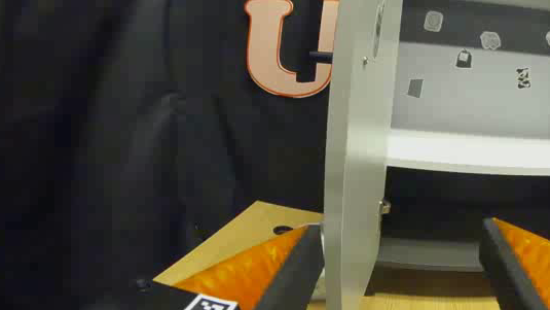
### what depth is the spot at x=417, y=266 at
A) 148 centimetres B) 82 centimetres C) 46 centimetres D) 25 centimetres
C

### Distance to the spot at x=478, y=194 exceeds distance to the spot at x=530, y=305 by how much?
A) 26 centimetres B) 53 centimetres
B

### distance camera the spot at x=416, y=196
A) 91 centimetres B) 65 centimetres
B

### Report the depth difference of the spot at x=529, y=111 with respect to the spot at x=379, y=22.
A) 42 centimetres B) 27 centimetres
B

